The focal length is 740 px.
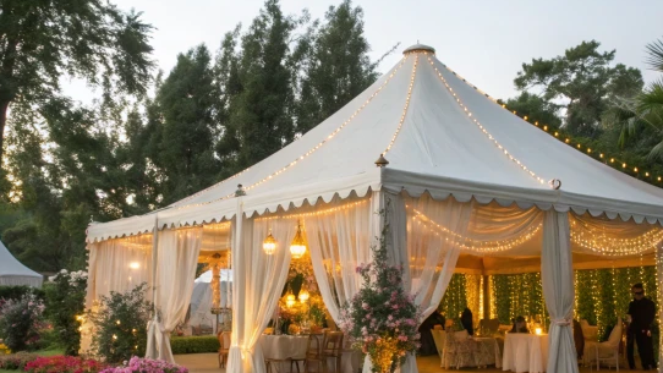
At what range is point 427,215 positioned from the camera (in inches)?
322

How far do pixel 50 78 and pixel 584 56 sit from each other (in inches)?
798

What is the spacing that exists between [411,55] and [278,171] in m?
2.95

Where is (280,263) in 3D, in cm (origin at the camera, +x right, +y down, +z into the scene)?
(-64, 97, 933)

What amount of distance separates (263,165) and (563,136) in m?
6.79

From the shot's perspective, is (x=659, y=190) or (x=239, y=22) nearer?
(x=659, y=190)

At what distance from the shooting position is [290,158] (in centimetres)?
1094

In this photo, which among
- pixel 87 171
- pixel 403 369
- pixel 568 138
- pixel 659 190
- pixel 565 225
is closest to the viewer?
pixel 403 369

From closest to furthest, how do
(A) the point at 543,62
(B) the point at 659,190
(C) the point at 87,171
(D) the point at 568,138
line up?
(B) the point at 659,190
(D) the point at 568,138
(C) the point at 87,171
(A) the point at 543,62

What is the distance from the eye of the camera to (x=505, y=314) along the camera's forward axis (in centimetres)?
1617

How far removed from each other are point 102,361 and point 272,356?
9.36 feet

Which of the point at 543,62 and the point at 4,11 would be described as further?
the point at 543,62

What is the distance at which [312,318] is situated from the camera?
14177 mm

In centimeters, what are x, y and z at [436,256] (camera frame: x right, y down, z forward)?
(117, 78, 819)

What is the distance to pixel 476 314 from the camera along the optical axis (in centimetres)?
1647

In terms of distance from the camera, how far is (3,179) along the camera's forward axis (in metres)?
21.0

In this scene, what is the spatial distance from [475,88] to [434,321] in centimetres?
619

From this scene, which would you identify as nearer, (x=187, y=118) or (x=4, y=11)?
(x=4, y=11)

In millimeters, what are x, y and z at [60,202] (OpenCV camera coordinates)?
(-10379, 618, 28840)

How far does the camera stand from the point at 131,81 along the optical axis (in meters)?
23.3

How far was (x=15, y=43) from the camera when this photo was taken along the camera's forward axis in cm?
2139

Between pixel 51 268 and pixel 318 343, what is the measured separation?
34.9 m

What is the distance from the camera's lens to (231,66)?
2712cm
